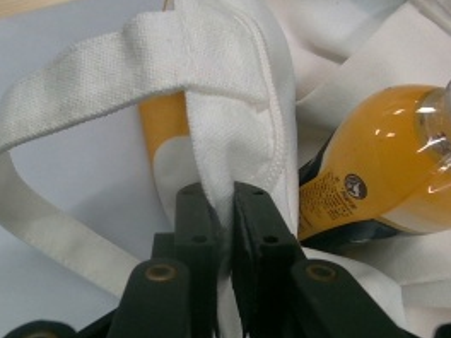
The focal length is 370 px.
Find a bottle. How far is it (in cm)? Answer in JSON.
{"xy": [402, 176], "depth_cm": 13.1}
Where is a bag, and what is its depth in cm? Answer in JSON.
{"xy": [388, 36], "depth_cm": 19.1}
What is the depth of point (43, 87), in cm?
9.5
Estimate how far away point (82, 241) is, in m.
0.192
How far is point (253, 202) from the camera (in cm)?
9.7
